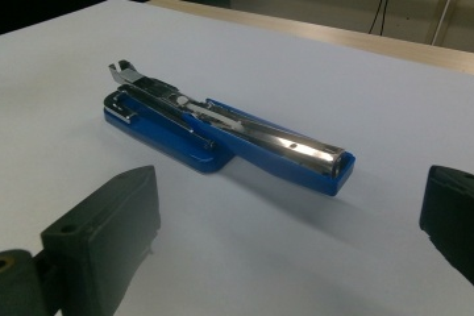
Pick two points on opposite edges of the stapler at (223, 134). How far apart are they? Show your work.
Real size ≈ 4.7 cm
Edges: (208, 172), (234, 108)
Apparent size = √((234 - 208)² + (172 - 108)²) = 69 px
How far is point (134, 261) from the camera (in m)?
0.074
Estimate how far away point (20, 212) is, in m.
0.180
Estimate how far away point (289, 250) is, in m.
0.152
